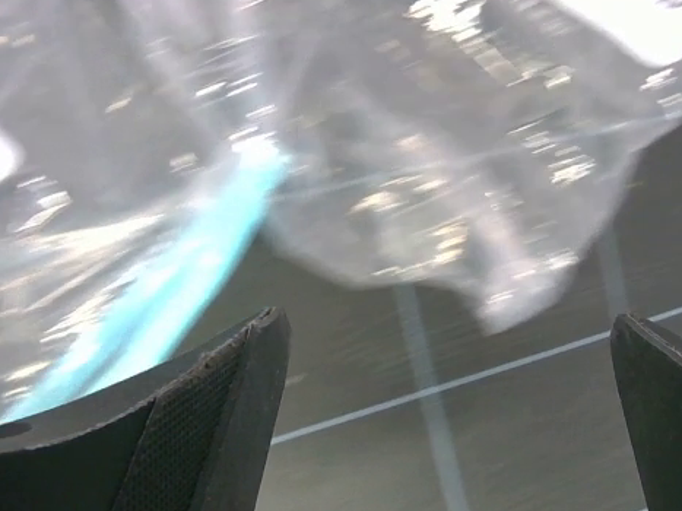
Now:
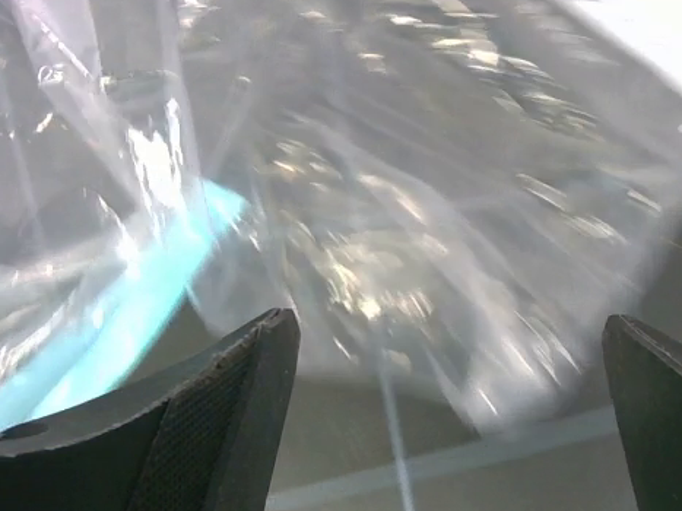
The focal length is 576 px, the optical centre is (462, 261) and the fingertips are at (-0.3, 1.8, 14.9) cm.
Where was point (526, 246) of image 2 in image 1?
[522, 183]
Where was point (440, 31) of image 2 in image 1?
[436, 13]
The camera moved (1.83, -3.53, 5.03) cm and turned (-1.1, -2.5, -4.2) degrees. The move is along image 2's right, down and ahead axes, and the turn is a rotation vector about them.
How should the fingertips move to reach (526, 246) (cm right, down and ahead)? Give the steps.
In image 1: (522, 183)
Lens distortion: small
Without the rotation = (522, 183) rotated by (1.1, 2.5, 4.2) degrees = (554, 177)
Parallax in y = 177 - 246 = -69 px
Pixels from centre = 177 - 261 = -84 px
Depth = (focal length × move down - pixels from centre × move ahead) / parallax = (576 × (-3.53) - (-84) × 5.03) / (-69) = (-2033.28 - (-422.52)) / (-69) = -1610.76 / (-69) = 23.3 cm
Right of the camera = (x - centre x) × depth / focal length = (526 - 462) × 23.3 / 576 = 2.6 cm
Down from the camera = (y - centre y) × depth / focal length = (246 - 261) × 23.3 / 576 = -0.6 cm
Offset = (right, down, depth) - fingertips = (2.6, -0.6, 23.3) - (-0.3, 1.8, 14.9) = (2.9, -2.4, 8.4) cm
Between the fingers? no
